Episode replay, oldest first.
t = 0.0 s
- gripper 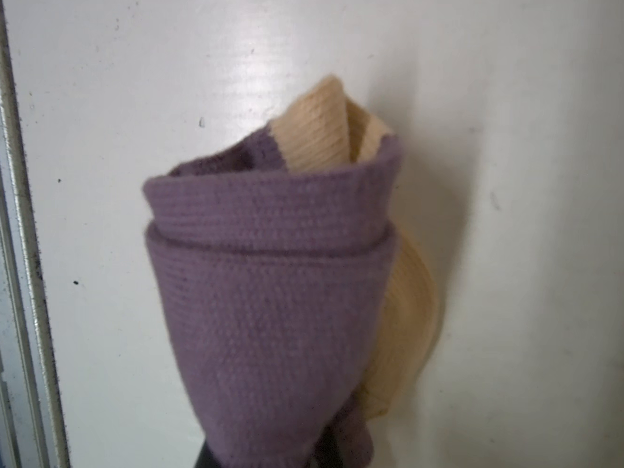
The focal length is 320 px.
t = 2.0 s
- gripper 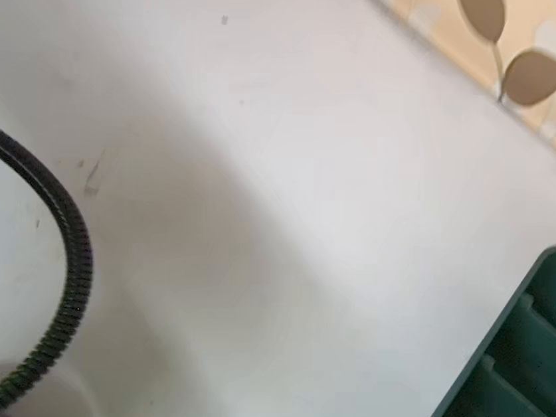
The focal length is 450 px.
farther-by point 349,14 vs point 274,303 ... 0.242 meters
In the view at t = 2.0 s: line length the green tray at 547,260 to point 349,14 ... 0.452 meters
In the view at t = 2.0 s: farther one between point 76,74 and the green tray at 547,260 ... Point 76,74
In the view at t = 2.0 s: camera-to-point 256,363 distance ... 0.367 meters
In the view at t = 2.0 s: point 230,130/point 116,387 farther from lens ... Point 230,130
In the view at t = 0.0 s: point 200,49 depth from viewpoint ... 0.102 meters
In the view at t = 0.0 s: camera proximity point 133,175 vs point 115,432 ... Point 133,175
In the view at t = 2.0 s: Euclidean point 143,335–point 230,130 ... 0.212 meters
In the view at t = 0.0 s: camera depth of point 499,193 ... 0.090 meters
